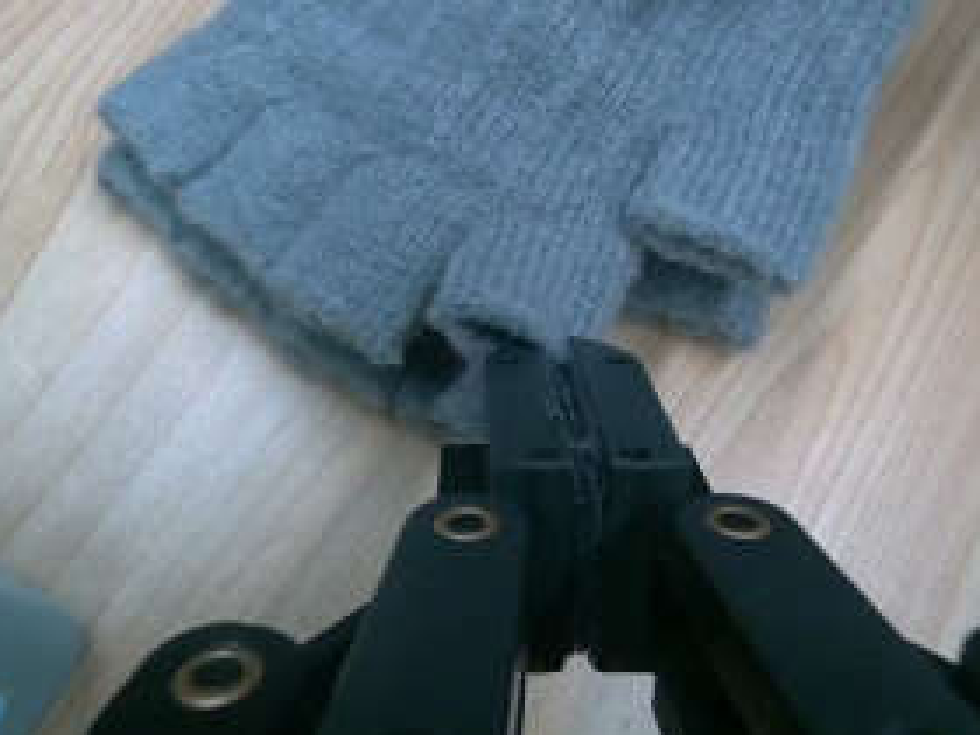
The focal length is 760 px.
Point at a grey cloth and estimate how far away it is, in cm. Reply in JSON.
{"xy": [449, 176], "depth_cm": 13.0}
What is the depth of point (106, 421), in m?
0.124
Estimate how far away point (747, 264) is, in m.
0.115
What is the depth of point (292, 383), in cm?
13.0
